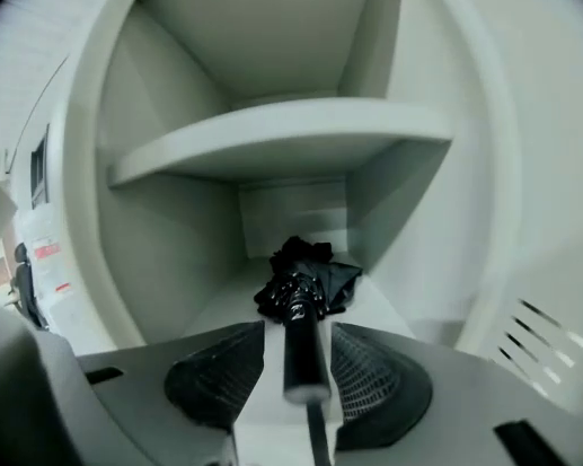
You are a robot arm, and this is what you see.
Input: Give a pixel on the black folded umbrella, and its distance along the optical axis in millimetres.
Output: 305,286, 193 millimetres
